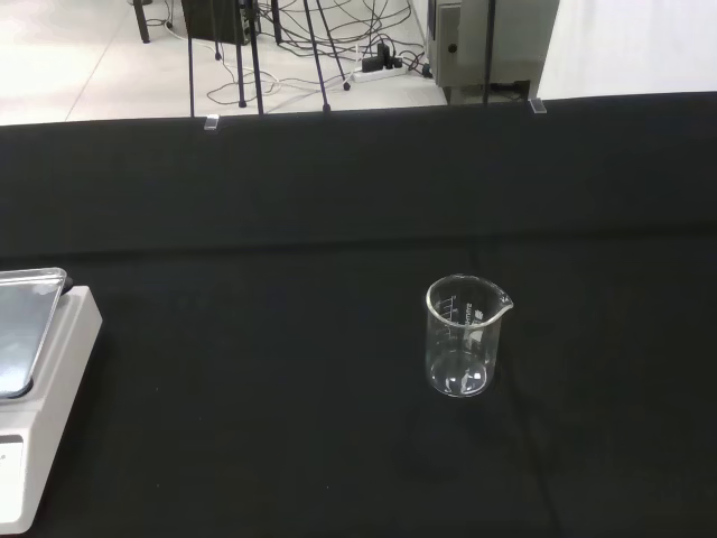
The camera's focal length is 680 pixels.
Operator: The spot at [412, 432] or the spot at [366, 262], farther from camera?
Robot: The spot at [366, 262]
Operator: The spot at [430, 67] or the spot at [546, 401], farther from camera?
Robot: The spot at [430, 67]
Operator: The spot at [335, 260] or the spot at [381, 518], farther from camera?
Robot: The spot at [335, 260]
